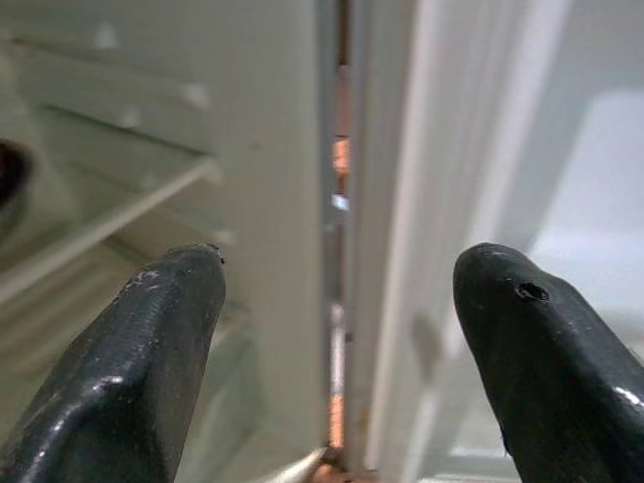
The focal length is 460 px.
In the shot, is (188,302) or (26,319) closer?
(188,302)

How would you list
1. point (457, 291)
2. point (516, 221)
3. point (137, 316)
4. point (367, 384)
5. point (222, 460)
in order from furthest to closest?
1. point (222, 460)
2. point (367, 384)
3. point (516, 221)
4. point (457, 291)
5. point (137, 316)

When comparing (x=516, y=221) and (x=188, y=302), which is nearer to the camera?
(x=188, y=302)

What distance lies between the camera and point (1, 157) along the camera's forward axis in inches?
12.43

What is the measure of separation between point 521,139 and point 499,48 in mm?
49

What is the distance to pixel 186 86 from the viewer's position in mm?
303

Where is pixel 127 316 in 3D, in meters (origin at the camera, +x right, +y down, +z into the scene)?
(-0.028, 0.011, 0.066)

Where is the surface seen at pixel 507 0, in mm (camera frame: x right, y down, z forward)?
(75, -97, 185)

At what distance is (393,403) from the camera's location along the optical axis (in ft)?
1.414

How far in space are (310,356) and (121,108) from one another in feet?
0.901

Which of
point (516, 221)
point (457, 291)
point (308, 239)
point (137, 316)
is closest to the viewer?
point (137, 316)

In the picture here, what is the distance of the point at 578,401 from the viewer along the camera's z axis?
6.2 centimetres

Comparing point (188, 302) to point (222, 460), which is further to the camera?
point (222, 460)

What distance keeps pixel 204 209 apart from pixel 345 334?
6.27 inches

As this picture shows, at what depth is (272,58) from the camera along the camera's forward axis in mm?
255

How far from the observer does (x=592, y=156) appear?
231 millimetres

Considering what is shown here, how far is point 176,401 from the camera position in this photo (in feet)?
0.234

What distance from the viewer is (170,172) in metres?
0.369

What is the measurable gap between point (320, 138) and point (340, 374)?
25.3cm

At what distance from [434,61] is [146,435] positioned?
19.9 centimetres

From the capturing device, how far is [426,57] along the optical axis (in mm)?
210

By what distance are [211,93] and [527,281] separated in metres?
0.264

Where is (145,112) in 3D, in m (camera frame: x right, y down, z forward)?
(-0.133, -0.098, 0.340)
